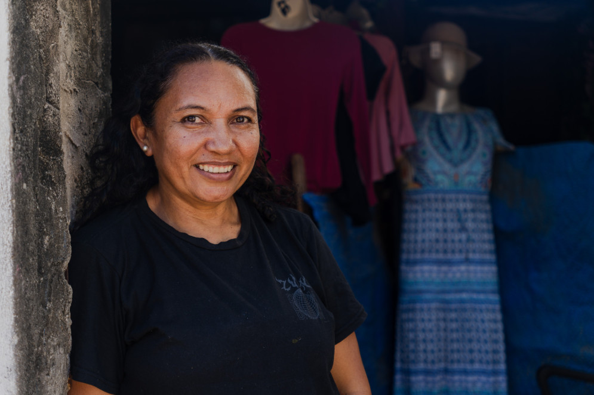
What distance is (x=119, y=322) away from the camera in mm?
1410

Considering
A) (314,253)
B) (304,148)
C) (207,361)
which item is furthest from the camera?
(304,148)

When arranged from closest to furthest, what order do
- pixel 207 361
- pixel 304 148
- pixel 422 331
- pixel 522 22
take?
1. pixel 207 361
2. pixel 304 148
3. pixel 422 331
4. pixel 522 22

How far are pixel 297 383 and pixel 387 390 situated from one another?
2334mm

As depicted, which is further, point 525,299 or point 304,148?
point 525,299

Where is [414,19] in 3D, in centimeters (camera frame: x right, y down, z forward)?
(87, -131, 439)

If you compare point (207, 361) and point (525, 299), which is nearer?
point (207, 361)

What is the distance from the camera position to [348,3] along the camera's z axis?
152 inches

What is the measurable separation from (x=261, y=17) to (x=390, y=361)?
2519 millimetres

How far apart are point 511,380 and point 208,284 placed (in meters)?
2.70

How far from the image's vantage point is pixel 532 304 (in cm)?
356

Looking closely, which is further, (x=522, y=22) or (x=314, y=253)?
(x=522, y=22)

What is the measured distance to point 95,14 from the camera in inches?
70.2

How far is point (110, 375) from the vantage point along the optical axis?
1.38 metres

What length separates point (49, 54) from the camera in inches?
54.3

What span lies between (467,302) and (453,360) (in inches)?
13.5

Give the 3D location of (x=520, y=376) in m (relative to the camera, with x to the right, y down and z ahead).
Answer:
(1.33, 1.06, 3.53)

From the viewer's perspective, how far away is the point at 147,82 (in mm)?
1681

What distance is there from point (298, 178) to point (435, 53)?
1370 mm

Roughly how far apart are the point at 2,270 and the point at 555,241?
3.11 metres

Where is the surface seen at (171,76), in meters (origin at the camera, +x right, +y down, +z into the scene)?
(-0.34, -0.33, 1.64)

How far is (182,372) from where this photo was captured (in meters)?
1.40

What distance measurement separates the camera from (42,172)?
1.31m
